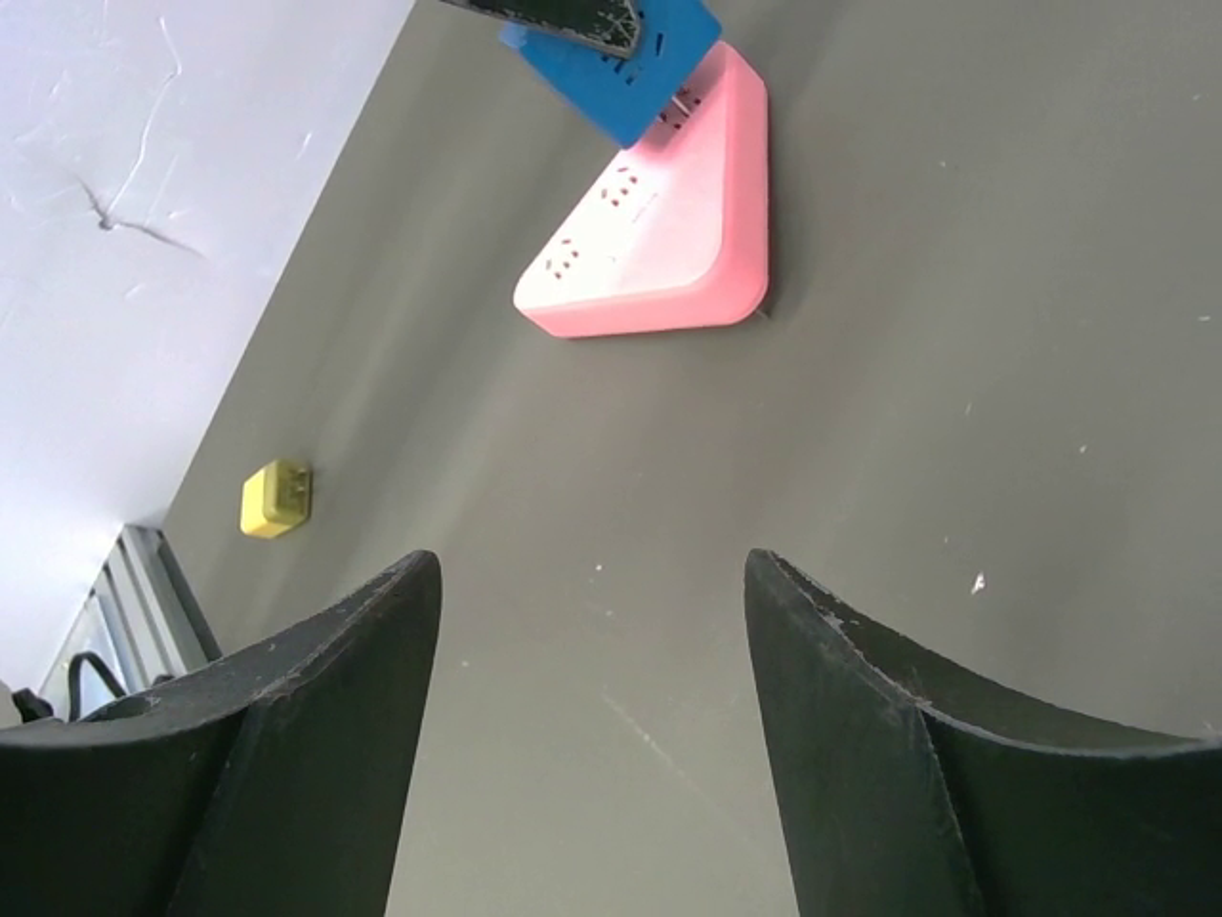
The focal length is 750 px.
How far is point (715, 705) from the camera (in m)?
0.282
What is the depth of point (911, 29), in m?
0.305
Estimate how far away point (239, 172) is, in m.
0.638
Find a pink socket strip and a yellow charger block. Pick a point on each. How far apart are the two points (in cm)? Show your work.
Pink socket strip: pixel (659, 249), depth ≈ 30.6 cm
Yellow charger block: pixel (277, 491), depth ≈ 48.6 cm
Difference in the image plane ≈ 26.0 cm
Depth difference = 48.6 - 30.6 = 18.0 cm
Total distance = √(difference in the image plane² + depth difference²) = √(26.0² + 18.0²) = 31.6 cm
